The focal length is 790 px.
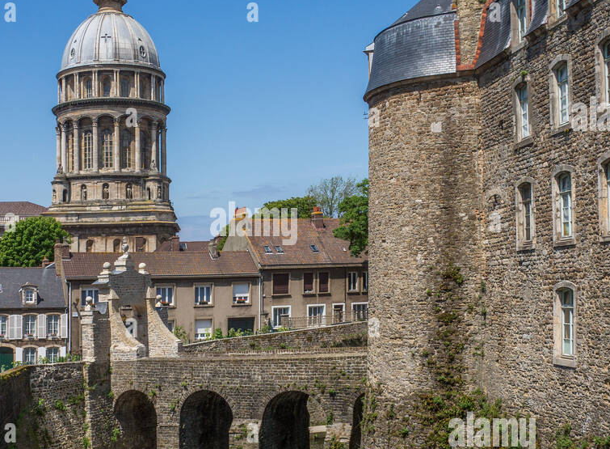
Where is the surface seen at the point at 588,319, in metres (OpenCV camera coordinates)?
(5.04, 1.70, 14.30)

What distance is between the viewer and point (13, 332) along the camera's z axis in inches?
1761

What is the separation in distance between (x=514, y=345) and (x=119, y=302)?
19.1 meters

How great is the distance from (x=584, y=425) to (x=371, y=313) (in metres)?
6.81

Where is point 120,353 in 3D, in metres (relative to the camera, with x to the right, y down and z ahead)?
(-7.15, 5.02, 29.91)

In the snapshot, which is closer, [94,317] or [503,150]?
[503,150]

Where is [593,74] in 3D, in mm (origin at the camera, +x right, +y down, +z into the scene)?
(5050, -2613, 14306)

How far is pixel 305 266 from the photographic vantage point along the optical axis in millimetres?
51165

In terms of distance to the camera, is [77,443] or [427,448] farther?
[77,443]

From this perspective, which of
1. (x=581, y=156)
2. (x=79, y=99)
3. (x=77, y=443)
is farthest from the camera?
(x=79, y=99)

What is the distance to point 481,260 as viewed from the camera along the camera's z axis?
60.7 feet

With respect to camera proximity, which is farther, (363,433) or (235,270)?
(235,270)

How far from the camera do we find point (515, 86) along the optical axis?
56.5ft

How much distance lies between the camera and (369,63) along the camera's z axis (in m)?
20.8

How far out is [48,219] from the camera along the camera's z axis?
74.9 metres

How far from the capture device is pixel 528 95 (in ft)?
54.8

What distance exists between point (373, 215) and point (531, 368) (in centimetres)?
570

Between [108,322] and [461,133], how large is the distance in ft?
56.2

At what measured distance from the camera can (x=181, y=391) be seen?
28643mm

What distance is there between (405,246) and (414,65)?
4.34 metres

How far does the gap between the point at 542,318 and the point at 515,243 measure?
1.86 meters

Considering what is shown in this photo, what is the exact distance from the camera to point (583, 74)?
14643 millimetres

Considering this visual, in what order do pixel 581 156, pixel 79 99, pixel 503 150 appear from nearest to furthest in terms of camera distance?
pixel 581 156 → pixel 503 150 → pixel 79 99
